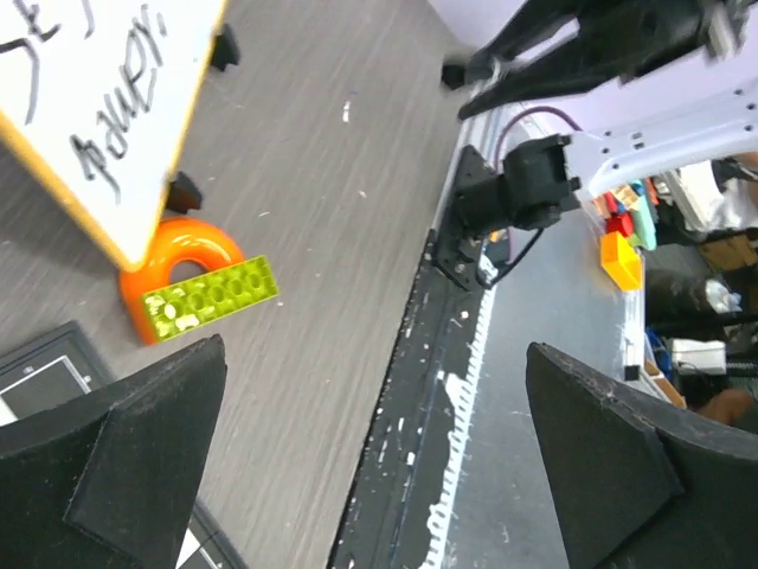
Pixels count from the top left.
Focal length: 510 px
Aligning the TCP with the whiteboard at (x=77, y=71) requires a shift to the left.
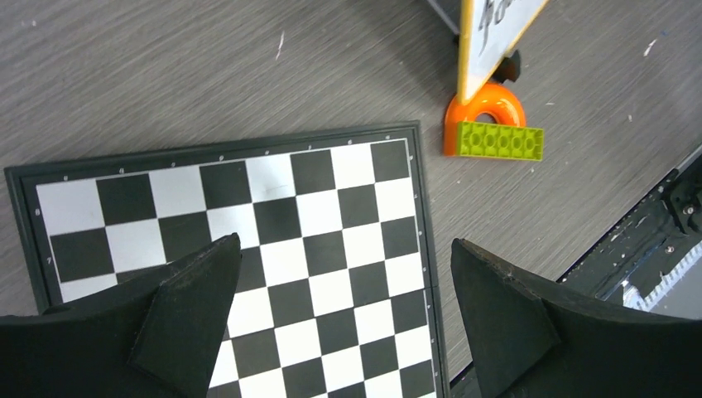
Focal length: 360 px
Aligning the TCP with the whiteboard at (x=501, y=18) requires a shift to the right.
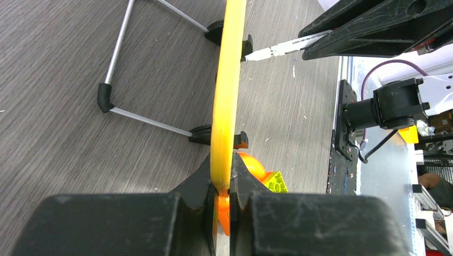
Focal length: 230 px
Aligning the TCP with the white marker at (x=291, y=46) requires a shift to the right.
